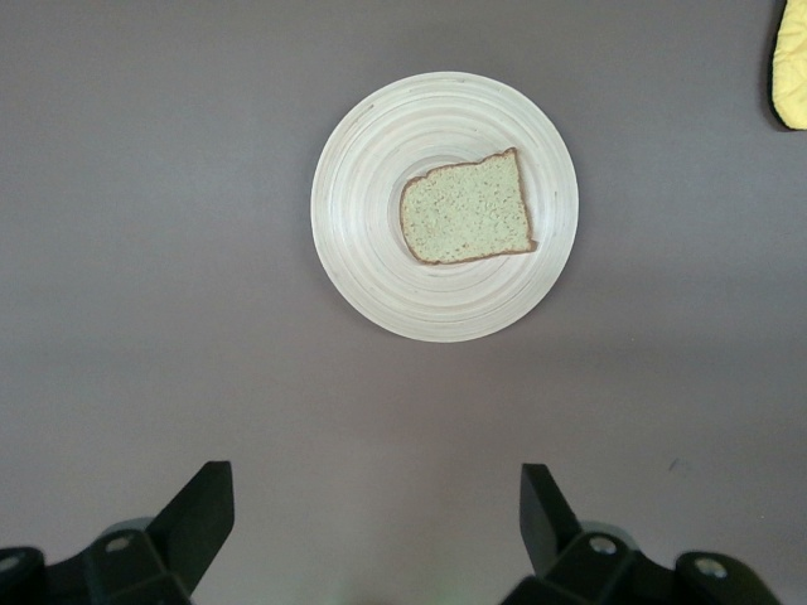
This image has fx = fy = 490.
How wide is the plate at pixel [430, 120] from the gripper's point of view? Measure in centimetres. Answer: 29.8 cm
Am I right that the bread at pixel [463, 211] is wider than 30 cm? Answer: no
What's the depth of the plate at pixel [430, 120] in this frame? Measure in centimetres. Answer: 55.2 cm
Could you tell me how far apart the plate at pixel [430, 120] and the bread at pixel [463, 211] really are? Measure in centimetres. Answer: 10.9 cm
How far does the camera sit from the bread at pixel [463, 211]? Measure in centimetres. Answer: 55.8 cm
